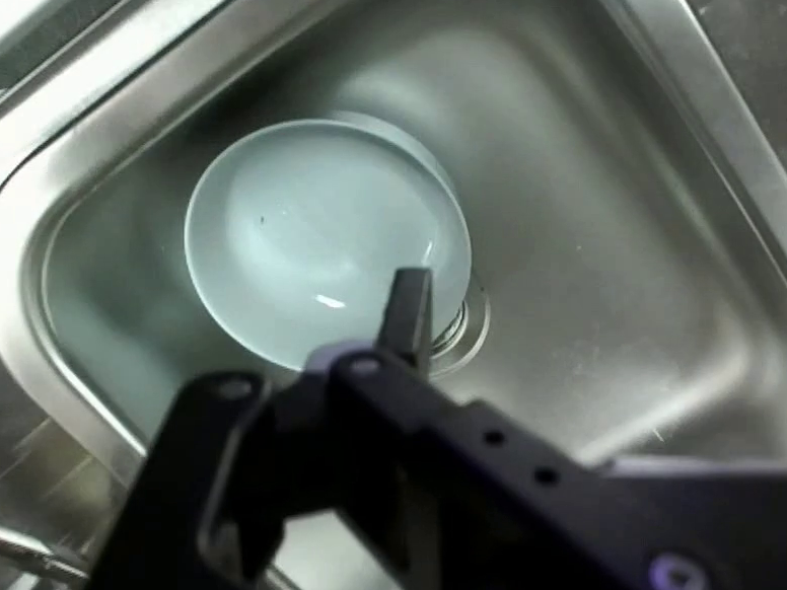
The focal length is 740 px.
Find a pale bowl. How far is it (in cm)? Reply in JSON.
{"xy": [317, 230], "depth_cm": 52.9}
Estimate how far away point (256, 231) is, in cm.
52.5
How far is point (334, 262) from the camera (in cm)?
53.8
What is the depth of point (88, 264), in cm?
42.1
